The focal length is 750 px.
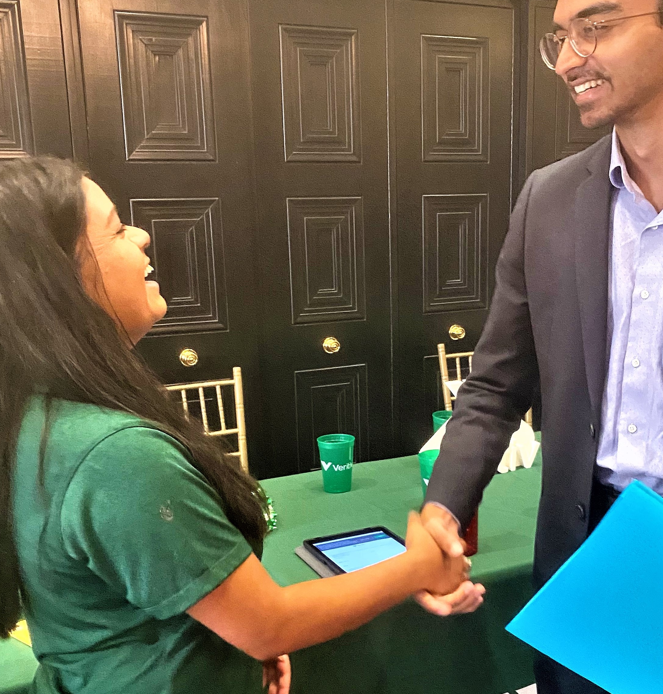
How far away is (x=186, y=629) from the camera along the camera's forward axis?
0.86 meters

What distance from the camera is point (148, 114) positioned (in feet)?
8.75

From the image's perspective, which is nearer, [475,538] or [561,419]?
[561,419]

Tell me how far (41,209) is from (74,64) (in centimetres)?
195

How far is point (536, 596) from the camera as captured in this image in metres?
0.93

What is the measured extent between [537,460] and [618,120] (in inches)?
42.3

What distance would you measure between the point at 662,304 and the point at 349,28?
215 cm

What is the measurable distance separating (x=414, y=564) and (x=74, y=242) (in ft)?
2.08

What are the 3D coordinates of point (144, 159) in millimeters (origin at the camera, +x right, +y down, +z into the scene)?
(-655, -659, 2677)

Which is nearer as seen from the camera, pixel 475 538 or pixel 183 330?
pixel 475 538

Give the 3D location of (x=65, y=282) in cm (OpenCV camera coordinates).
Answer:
(-29, -7, 83)

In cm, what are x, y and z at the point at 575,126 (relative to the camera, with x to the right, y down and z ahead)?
(105, -95, 321)

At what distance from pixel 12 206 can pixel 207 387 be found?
207cm

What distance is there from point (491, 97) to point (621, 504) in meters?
2.55

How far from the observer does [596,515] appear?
3.84ft

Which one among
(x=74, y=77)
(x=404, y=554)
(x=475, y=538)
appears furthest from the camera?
(x=74, y=77)

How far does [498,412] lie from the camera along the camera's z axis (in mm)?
1302

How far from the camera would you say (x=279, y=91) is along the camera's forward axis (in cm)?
281

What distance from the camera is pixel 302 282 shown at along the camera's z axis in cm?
297

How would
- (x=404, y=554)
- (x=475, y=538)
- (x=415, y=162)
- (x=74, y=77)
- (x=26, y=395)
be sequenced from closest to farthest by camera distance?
(x=26, y=395) < (x=404, y=554) < (x=475, y=538) < (x=74, y=77) < (x=415, y=162)

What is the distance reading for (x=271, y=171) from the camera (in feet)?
9.34

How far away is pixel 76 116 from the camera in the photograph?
257 cm

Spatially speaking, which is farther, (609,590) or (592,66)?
(592,66)
